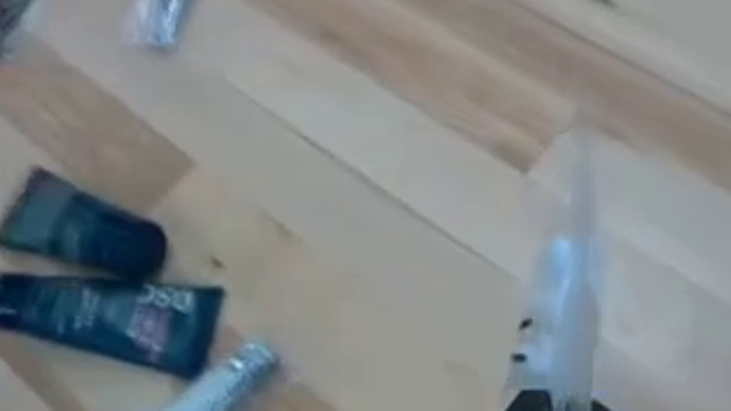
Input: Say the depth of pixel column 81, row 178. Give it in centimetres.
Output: Roughly 42.2 cm.
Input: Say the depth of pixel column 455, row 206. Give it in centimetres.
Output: Roughly 35.2 cm.
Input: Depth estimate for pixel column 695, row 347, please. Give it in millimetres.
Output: Roughly 290 mm.
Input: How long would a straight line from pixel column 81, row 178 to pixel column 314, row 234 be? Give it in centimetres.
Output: Roughly 13.8 cm.
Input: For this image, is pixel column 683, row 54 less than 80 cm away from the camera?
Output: Yes.
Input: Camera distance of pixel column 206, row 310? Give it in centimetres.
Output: Roughly 36.0 cm.
